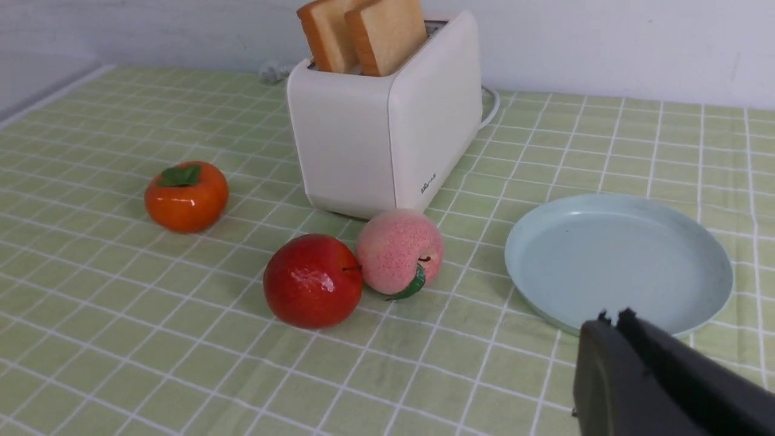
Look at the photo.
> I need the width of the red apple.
Edge to edge, the red apple spans 8.2 cm.
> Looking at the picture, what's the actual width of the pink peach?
The true width of the pink peach is 7.6 cm.
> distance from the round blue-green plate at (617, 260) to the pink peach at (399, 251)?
In the real scene, the round blue-green plate and the pink peach are separated by 20.6 cm, point to point.
